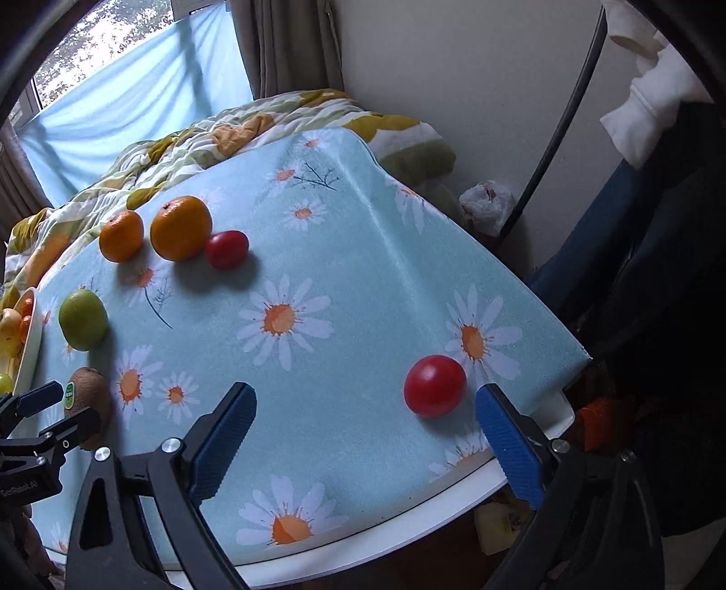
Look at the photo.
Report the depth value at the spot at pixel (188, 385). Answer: 15.2 centimetres
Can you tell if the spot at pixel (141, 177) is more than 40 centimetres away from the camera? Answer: yes
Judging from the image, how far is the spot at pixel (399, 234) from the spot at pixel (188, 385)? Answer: 17.6 centimetres
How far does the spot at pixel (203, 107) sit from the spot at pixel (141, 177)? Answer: 61.6 centimetres
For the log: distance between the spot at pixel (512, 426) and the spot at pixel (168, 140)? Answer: 130.5 centimetres
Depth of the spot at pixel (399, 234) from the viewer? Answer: 18.7 centimetres
